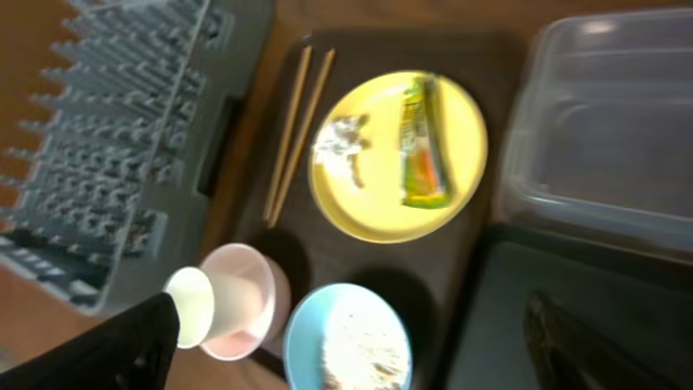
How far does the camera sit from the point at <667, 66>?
277 mm.
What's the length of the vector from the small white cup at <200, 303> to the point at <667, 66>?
450 mm.
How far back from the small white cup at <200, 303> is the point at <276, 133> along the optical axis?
124 mm.
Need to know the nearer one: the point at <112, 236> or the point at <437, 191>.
The point at <437, 191>.
